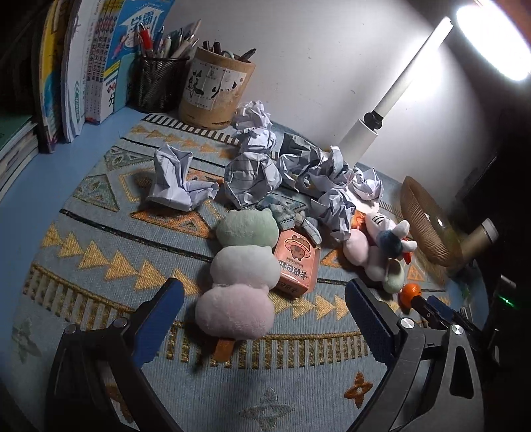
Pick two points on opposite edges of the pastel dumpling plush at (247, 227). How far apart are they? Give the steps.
Actual size ≈ 5.2 cm
Opposite edges: (217, 227), (278, 228)
Apparent size = √((278 − 217)² + (228 − 227)²) = 61 px
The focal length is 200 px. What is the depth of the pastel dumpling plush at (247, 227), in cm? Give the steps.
Distance from the camera = focal length × actual size ÷ apparent size = 200 × 5.2 ÷ 61 = 17.0 cm
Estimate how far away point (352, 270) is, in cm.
23.5
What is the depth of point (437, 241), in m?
0.287
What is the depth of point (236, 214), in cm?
17.6
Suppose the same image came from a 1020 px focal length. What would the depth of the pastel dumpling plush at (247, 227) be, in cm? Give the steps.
Distance from the camera = focal length × actual size ÷ apparent size = 1020 × 5.2 ÷ 61 = 87.0 cm
